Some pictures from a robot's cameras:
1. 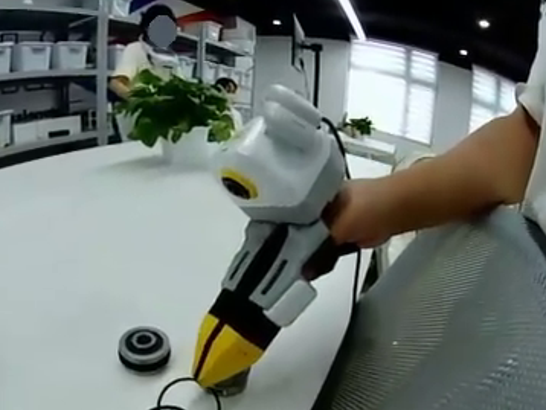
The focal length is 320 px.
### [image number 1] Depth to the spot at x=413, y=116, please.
Around 5.29 m.

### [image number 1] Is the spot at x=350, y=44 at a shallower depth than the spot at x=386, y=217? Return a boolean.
False

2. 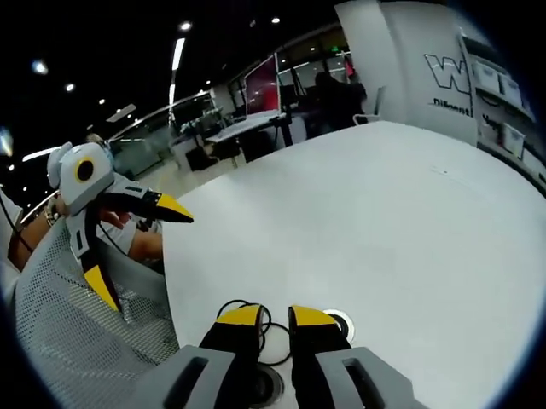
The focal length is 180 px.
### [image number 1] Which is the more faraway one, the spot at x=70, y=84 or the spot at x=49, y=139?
The spot at x=70, y=84.

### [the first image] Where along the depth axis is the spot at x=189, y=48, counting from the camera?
Around 3.67 m.

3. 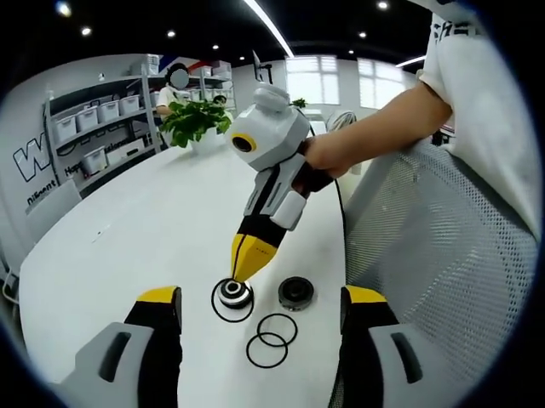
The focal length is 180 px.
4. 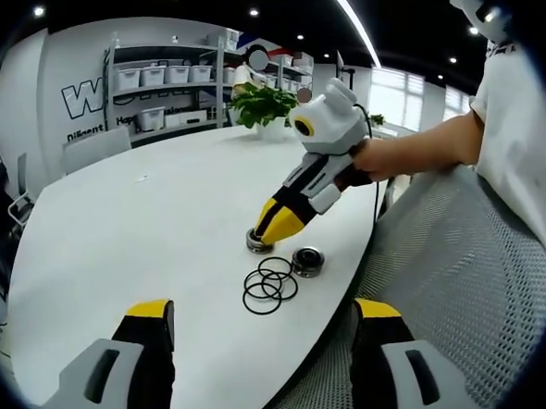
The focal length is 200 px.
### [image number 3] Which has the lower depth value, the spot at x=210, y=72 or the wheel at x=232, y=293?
The wheel at x=232, y=293.

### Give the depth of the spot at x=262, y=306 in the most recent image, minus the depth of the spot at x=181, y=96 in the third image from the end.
-3.35 m.

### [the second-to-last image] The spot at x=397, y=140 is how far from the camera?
Around 0.19 m.

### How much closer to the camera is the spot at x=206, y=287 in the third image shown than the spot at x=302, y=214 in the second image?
0.06 m.

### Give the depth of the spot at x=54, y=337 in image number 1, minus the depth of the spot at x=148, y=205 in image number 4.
-0.14 m.

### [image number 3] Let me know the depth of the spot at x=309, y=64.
Around 4.20 m.

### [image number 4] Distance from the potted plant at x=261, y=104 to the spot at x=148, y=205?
Around 0.70 m.

